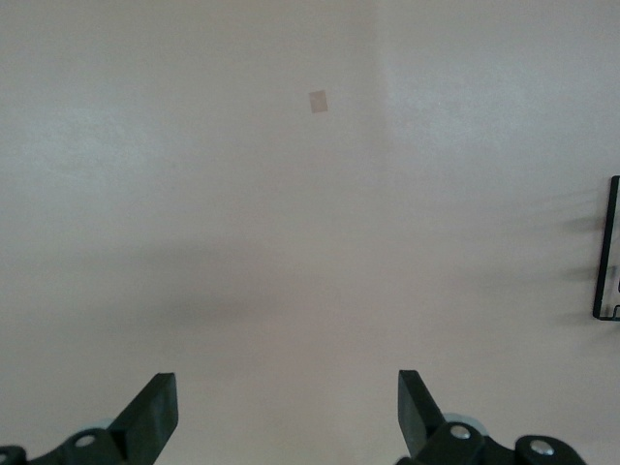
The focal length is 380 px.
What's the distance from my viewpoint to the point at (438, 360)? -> About 60.9 cm from the camera.
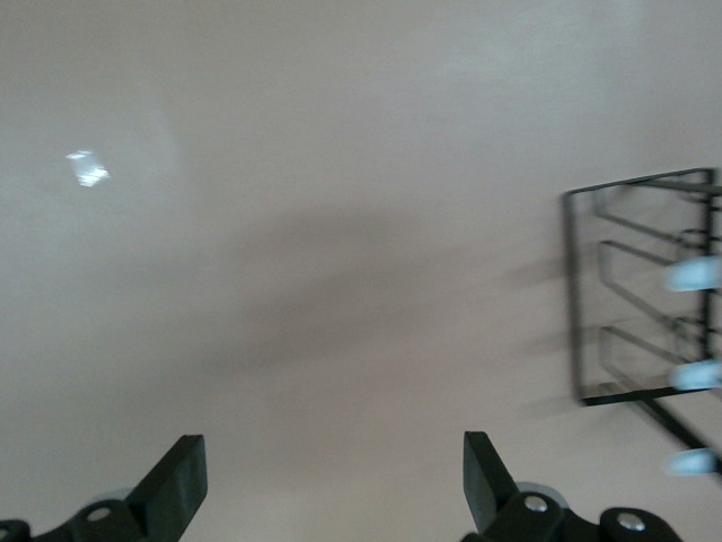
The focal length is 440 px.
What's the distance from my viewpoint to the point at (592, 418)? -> About 47.3 cm from the camera.
